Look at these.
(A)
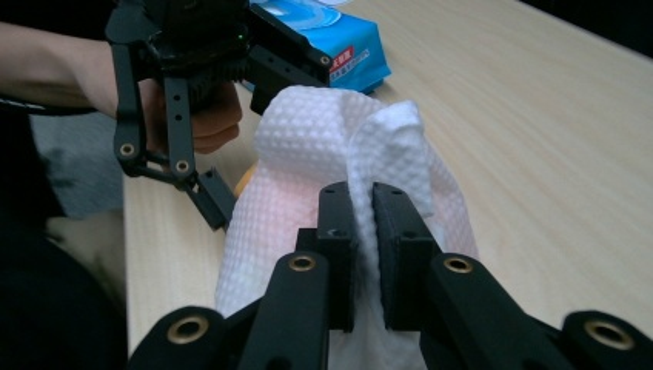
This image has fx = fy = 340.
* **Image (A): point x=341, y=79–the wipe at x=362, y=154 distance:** 9.1 inches
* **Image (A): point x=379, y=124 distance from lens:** 4.0 inches
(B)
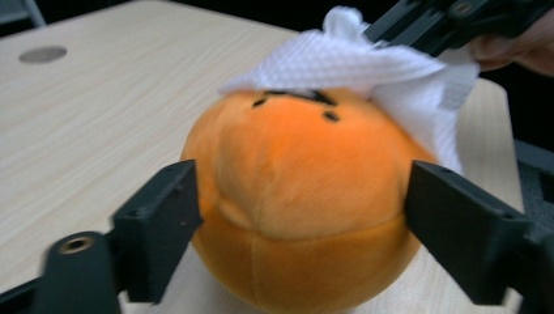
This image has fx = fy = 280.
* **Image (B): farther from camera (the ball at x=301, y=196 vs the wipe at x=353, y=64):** The wipe
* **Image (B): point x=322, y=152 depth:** 3.3 inches
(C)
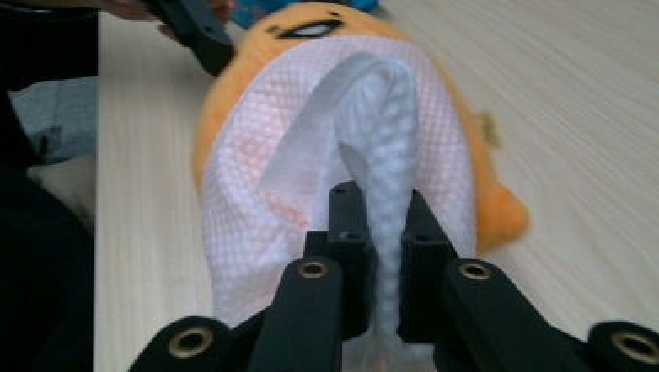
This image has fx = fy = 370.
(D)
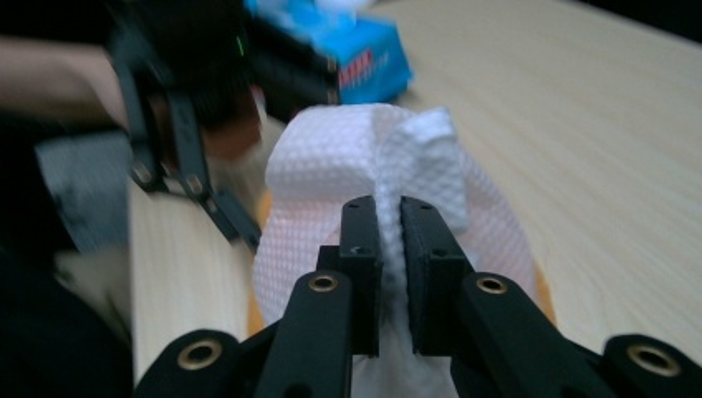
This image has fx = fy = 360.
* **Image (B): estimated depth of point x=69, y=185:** 8.0 inches
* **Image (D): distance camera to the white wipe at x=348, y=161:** 4.0 inches
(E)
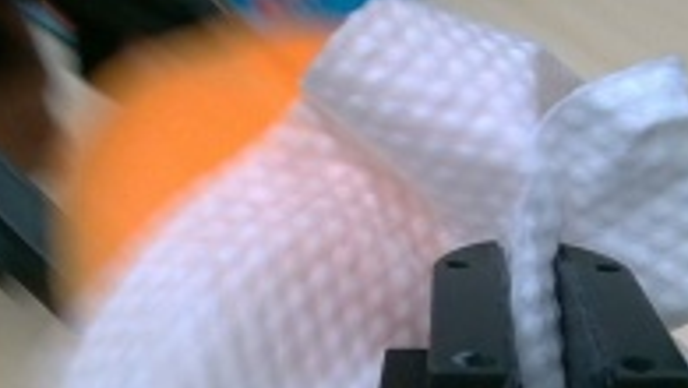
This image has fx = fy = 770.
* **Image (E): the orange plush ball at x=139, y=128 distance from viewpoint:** 5.6 inches
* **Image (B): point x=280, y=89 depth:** 4.6 inches
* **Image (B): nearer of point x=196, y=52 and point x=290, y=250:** Point x=290, y=250
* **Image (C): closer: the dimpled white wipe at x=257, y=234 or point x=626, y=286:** The dimpled white wipe at x=257, y=234
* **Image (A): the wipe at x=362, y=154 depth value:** 4.0 inches
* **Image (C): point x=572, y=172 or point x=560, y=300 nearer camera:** Point x=560, y=300
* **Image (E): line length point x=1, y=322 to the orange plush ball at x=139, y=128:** 6.6 inches
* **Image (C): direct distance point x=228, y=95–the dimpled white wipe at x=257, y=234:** 3.2 inches
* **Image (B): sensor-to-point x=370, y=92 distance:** 4.7 inches
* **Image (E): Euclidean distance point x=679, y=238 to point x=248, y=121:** 2.9 inches
